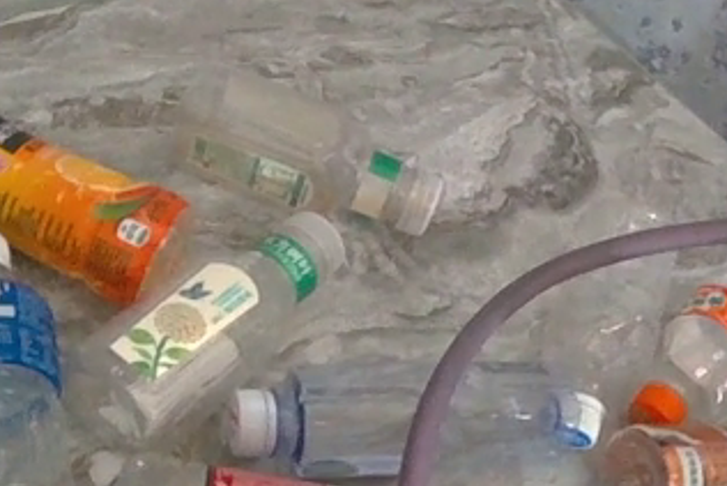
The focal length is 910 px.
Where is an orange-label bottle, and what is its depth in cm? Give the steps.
Position in the image: (83, 219)
Edges: (21, 252), (68, 152)
Size in the image = sqrt((68 - 21)**2 + (252 - 152)**2) = 110 px
Actual size ~ 5.6 cm
Distance = focal length * actual size / size in the image = 910 * 5.6 / 110 = 46.3 cm
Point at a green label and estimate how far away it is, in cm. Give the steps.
Position in the image: (279, 247)
Edges: (271, 235), (312, 288)
Size in the image = sqrt((312 - 271)**2 + (288 - 235)**2) = 67 px
Actual size ~ 3.6 cm
Distance = focal length * actual size / size in the image = 910 * 3.6 / 67 = 48.9 cm
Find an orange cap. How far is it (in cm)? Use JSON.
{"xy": [656, 404], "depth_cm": 53.6}
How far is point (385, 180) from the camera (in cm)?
54.7
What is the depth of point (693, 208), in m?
0.714
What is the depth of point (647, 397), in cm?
54.1
